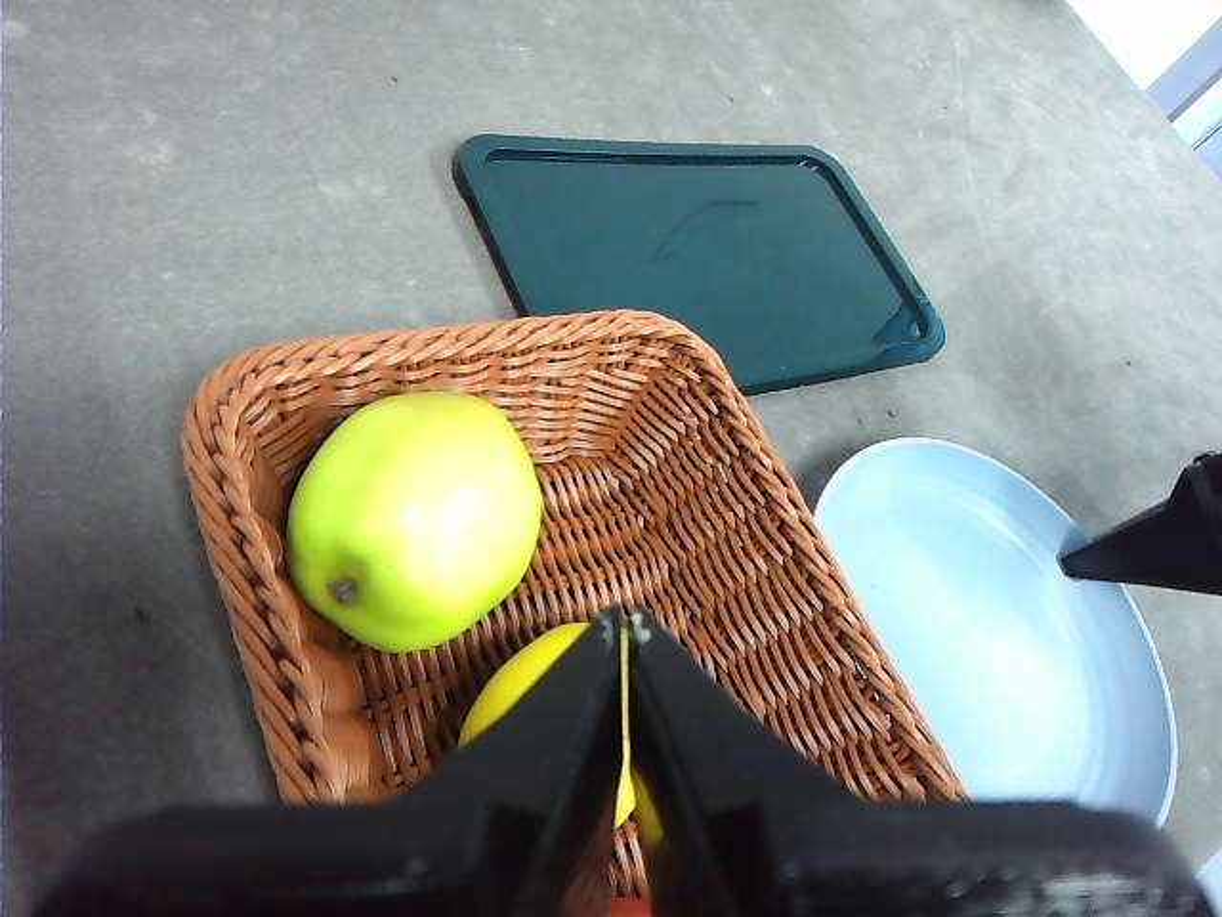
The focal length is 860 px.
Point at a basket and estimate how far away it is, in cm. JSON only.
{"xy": [669, 365], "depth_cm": 34.6}
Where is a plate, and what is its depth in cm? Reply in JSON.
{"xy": [955, 633], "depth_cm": 41.3}
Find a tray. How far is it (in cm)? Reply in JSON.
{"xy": [697, 251], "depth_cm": 47.2}
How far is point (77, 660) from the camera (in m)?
0.259
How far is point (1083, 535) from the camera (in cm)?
46.5
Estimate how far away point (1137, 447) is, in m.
0.561
